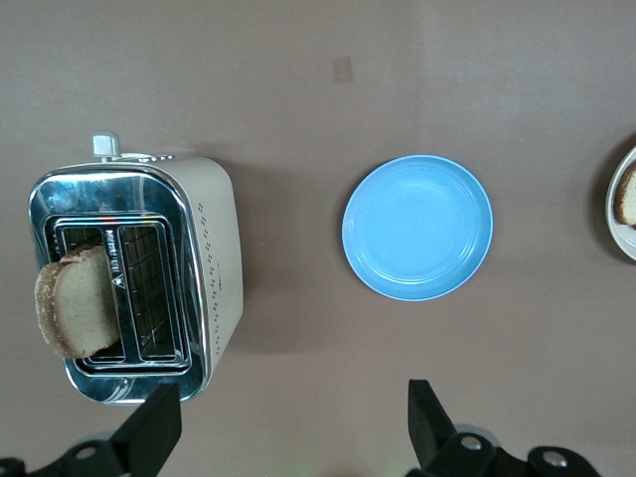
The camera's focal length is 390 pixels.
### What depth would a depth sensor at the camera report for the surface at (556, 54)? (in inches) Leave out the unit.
18.7

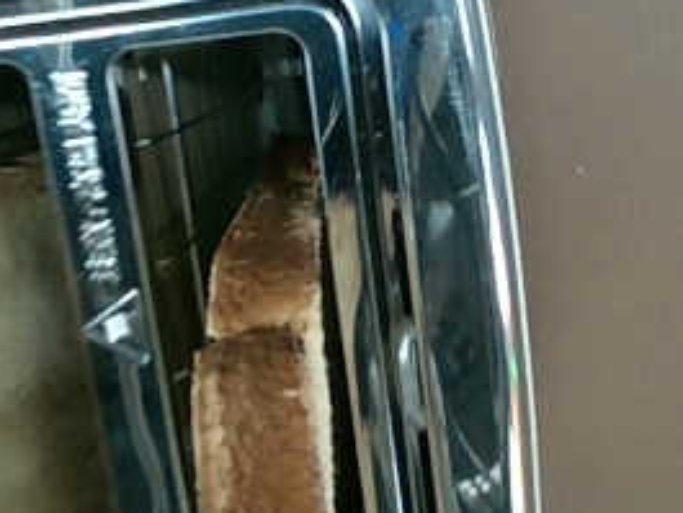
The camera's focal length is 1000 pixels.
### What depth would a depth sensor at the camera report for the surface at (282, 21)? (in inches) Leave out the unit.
6.9

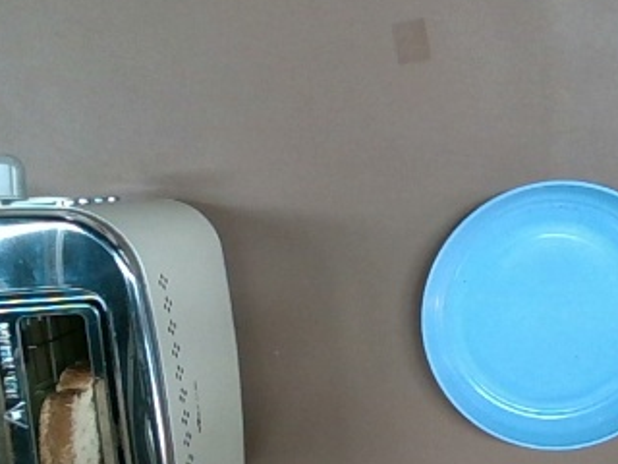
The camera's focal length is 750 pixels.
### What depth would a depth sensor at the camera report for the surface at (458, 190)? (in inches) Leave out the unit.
21.6

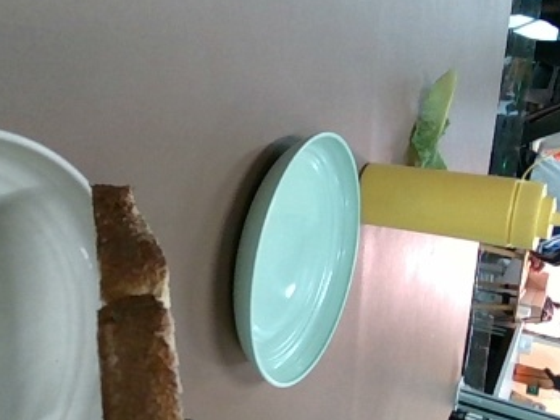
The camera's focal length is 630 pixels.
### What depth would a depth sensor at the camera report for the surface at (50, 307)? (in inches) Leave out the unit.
10.8

